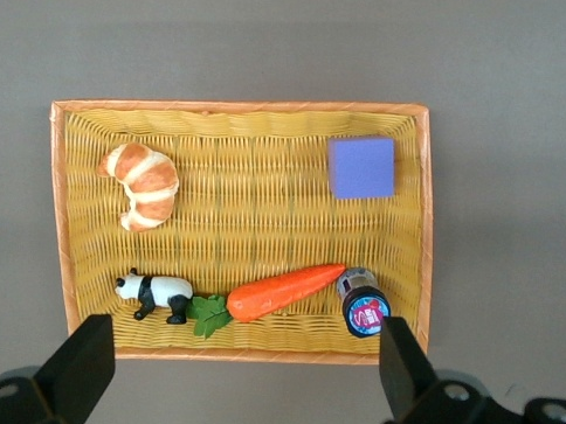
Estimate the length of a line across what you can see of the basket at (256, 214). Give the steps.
Physical size ≈ 39.6 cm
Opposite edges: (58, 230), (431, 233)
Apparent size = √((431 − 58)² + (233 − 230)²) = 373 px
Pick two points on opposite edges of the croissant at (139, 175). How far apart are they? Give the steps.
Physical size ≈ 9.5 cm
Opposite edges: (125, 145), (161, 223)
Apparent size = √((161 − 125)² + (223 − 145)²) = 86 px
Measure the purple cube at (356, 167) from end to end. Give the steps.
Physical size ≈ 6.7 cm
Opposite edges: (329, 167), (394, 167)
Apparent size = 394 − 329 = 65 px
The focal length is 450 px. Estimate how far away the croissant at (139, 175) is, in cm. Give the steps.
Distance from the camera = focal length × physical size ÷ apparent size = 450 × 9.5 ÷ 86 = 49.7 cm
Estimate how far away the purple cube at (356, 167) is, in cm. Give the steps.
Distance from the camera = focal length × physical size ÷ apparent size = 450 × 6.7 ÷ 65 = 46.4 cm
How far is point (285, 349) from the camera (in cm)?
50.0
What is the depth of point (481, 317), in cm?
55.5
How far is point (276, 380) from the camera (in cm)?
56.7
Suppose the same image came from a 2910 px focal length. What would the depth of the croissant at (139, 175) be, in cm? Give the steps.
Distance from the camera = focal length × physical size ÷ apparent size = 2910 × 9.5 ÷ 86 = 321.5 cm
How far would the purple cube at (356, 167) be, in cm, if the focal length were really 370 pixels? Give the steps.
Distance from the camera = focal length × physical size ÷ apparent size = 370 × 6.7 ÷ 65 = 38.1 cm
